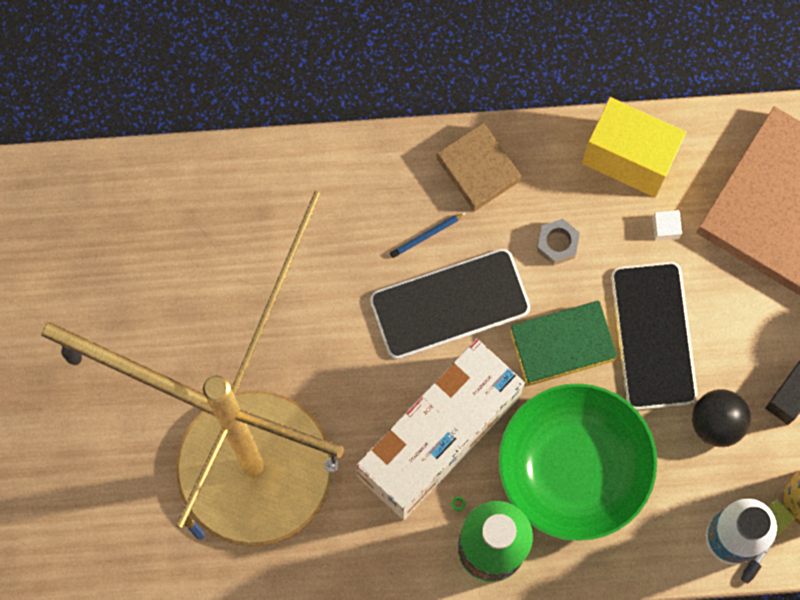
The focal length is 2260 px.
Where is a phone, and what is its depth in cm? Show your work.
Pixel: (654, 336)
Edges: (645, 264), (663, 407)
Span in pixels = √((663 - 645)² + (407 - 264)²) = 144 px
Physical span ≈ 14.5 cm
Distance from the camera = focal length · physical span / span in pixels = 2260 · 14.5 / 144 = 227.6 cm
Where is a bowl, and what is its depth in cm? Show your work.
Pixel: (578, 461)
Edges: (522, 405), (633, 517)
Span in pixels = √((633 - 522)² + (517 - 405)²) = 158 px
Physical span ≈ 15.1 cm
Distance from the camera = focal length · physical span / span in pixels = 2260 · 15.1 / 158 = 216.0 cm
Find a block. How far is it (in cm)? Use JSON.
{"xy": [667, 225], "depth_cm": 222.8}
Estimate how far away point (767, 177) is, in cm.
223.2
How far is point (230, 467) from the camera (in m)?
2.188
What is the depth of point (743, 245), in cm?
221.8
